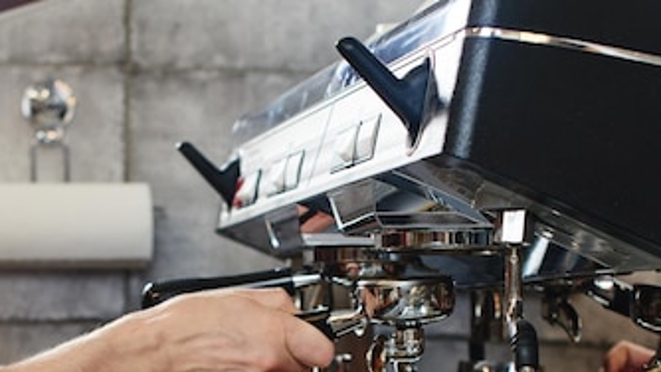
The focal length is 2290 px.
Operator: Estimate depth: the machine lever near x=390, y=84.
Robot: 190 cm
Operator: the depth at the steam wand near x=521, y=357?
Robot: 191 cm
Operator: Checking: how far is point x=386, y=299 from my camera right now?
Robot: 207 cm
